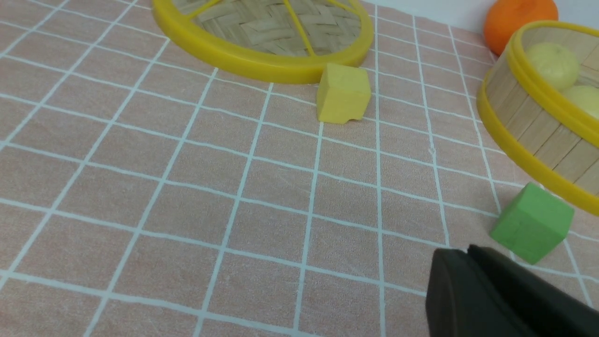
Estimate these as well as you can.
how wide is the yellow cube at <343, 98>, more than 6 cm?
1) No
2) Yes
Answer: 1
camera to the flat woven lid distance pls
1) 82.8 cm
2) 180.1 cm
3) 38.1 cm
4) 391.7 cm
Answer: 3
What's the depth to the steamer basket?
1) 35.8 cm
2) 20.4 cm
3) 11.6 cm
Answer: 1
